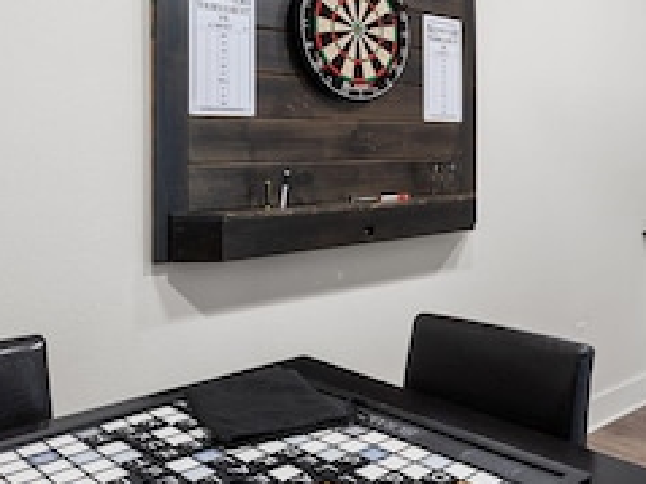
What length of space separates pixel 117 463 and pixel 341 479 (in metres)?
0.35

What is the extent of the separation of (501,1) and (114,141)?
1662 millimetres

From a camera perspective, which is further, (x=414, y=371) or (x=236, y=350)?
(x=236, y=350)

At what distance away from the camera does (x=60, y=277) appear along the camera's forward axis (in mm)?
1950

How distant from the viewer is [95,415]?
1.49 metres

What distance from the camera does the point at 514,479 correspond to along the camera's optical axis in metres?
1.04

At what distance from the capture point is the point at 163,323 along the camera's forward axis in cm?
212

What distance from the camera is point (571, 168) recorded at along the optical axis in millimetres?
3229

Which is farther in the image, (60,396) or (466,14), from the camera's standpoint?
(466,14)

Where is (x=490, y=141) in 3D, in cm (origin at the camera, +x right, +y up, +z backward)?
(67, 40, -288)

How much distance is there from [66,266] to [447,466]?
46.6 inches

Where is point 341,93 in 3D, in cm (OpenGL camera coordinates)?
(7, 47, -234)

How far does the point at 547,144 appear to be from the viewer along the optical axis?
311 centimetres

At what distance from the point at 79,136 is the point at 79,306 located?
0.42 meters

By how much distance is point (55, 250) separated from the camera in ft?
6.35

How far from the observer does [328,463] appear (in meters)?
1.17

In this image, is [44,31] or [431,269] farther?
[431,269]

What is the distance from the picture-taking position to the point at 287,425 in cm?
130

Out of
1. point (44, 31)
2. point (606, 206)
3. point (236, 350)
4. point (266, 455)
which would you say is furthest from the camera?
point (606, 206)

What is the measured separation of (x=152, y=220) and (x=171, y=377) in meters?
0.42

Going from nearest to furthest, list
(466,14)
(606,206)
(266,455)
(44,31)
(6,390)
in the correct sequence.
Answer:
1. (266,455)
2. (6,390)
3. (44,31)
4. (466,14)
5. (606,206)

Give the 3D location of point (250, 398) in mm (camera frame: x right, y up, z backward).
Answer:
(-119, -276, -1454)

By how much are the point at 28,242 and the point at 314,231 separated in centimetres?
75
